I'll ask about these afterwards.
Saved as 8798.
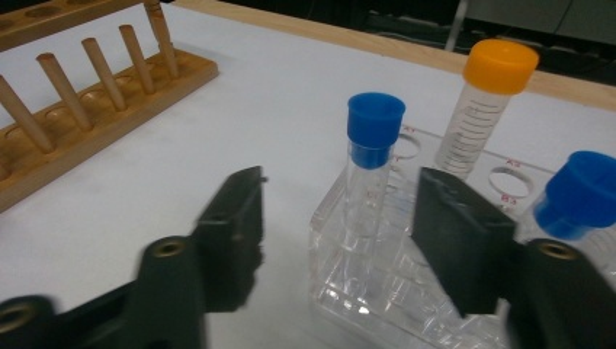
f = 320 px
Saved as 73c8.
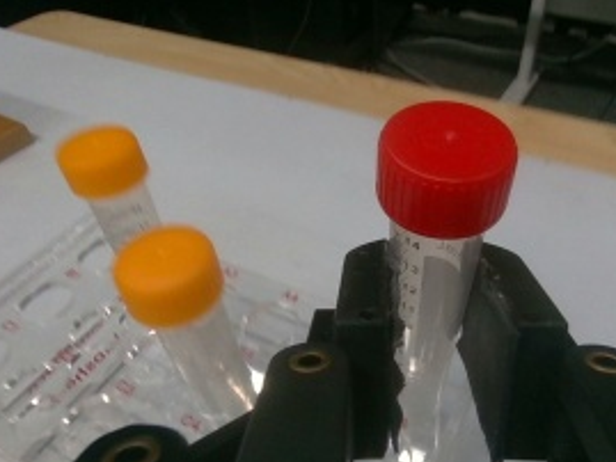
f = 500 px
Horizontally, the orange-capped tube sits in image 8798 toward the right.
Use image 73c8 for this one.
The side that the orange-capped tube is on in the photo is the left.
